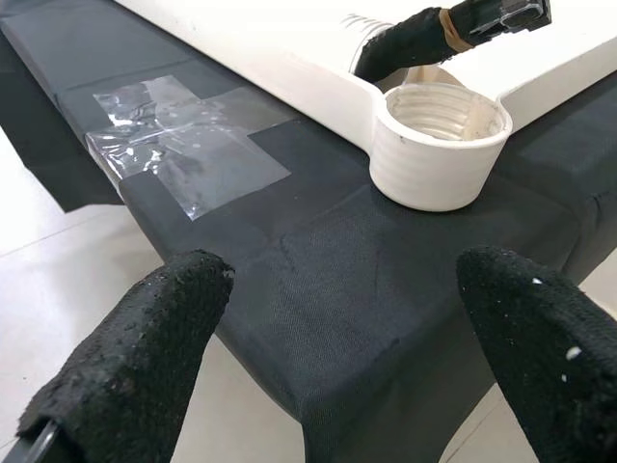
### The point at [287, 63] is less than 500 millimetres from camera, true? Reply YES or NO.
YES

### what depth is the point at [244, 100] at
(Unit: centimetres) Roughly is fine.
28 centimetres or so.

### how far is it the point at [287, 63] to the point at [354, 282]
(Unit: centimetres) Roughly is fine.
Looks like 16 centimetres.

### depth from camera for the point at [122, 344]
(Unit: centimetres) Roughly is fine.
6 centimetres.

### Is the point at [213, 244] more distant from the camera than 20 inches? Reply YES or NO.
NO

